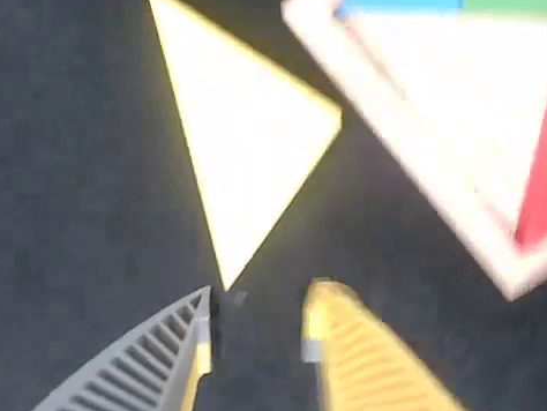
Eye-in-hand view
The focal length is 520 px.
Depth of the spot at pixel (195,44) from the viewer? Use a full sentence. Relative to the camera, the spot at pixel (195,44) sits at a depth of 16.3 cm.
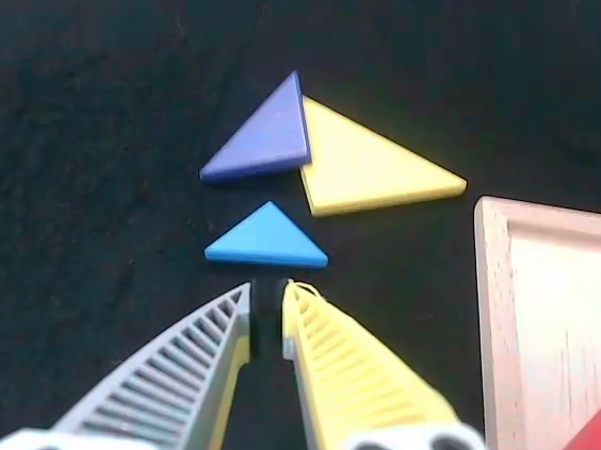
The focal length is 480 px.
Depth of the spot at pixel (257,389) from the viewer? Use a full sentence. Relative to the camera, the spot at pixel (257,389) sits at a depth of 17.4 cm.
